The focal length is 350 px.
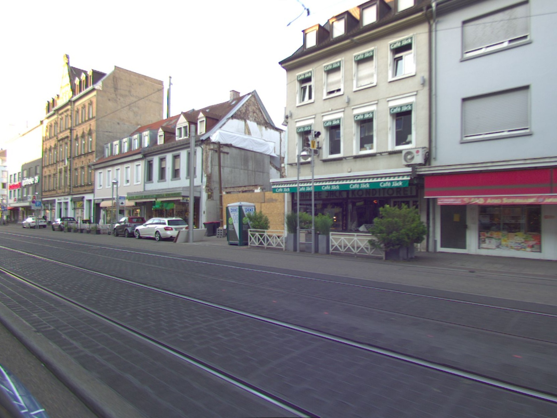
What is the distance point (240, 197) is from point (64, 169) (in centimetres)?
3610

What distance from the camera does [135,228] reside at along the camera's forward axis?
24.6 meters

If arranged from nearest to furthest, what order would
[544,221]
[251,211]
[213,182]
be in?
[544,221] < [251,211] < [213,182]

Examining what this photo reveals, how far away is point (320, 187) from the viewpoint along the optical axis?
1728 centimetres

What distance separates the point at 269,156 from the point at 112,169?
18.2 m

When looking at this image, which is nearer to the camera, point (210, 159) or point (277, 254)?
point (277, 254)

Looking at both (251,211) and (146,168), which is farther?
(146,168)

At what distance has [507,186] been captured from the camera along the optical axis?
12.1m

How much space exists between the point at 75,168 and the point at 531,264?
4927 centimetres

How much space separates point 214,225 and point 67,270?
666 inches

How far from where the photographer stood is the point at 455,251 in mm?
14486

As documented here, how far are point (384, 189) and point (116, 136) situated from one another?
3754cm

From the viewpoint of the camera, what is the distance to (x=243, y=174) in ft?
96.1

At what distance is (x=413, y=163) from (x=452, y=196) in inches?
107

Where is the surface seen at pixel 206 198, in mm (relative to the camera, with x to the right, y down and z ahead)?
(-5507, -768, 26710)

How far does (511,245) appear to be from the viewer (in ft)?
43.2

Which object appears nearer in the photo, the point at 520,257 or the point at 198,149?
the point at 520,257

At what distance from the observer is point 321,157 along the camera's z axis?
19229 millimetres

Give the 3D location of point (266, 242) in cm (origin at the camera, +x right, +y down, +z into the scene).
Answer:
(-63, 172, 1854)

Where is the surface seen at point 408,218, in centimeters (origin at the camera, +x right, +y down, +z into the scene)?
(475, 33, 1263)

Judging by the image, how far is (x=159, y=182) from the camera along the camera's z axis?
102ft

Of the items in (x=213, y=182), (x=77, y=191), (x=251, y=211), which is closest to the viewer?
(x=251, y=211)

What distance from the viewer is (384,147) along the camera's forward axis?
16780 mm
